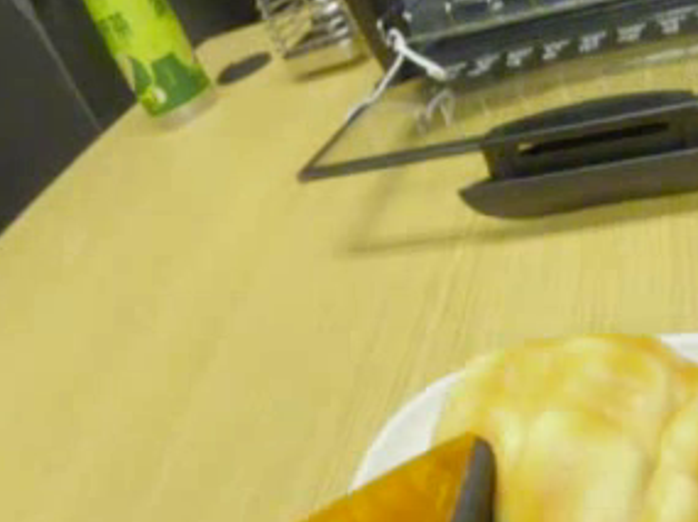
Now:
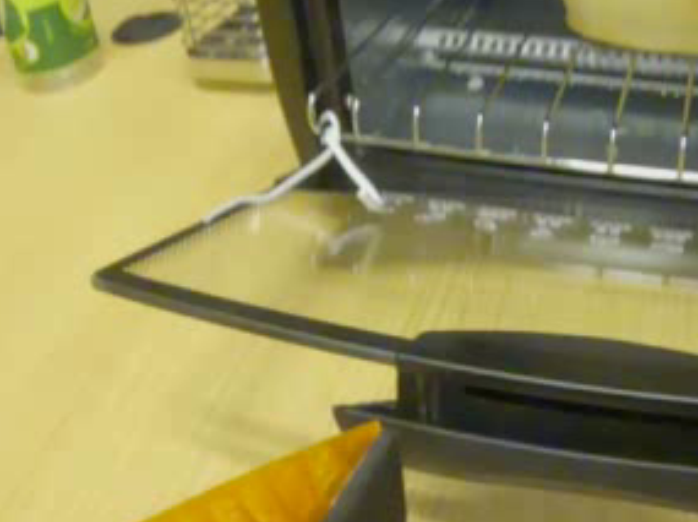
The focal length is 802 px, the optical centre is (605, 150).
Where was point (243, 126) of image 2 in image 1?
[340, 92]
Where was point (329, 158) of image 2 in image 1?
[403, 58]
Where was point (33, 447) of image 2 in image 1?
[232, 291]
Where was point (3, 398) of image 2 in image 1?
[204, 276]
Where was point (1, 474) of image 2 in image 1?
[209, 314]
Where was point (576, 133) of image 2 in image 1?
out of view
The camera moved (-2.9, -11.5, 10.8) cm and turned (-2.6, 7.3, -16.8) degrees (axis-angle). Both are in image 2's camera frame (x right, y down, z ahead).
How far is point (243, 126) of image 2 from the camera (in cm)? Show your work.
Match in image 1: (340, 92)
Lens distortion: too large to triangulate
Estimated depth ≈ 38.6 cm
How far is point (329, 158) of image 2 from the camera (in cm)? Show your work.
Match in image 1: (403, 58)
Lens distortion: too large to triangulate
Estimated depth ≈ 28.7 cm
